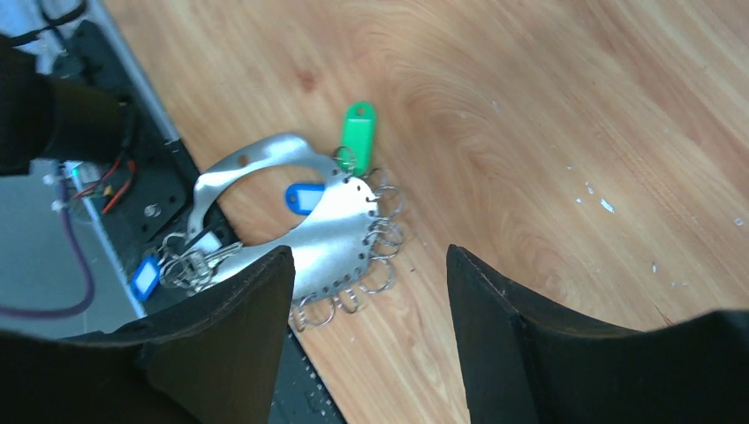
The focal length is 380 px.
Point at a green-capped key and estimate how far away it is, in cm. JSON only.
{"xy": [357, 137], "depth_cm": 24.1}
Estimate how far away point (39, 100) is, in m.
0.239
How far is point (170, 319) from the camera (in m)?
0.079
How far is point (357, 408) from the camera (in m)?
0.256
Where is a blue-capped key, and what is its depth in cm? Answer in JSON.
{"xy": [303, 192], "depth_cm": 25.7}
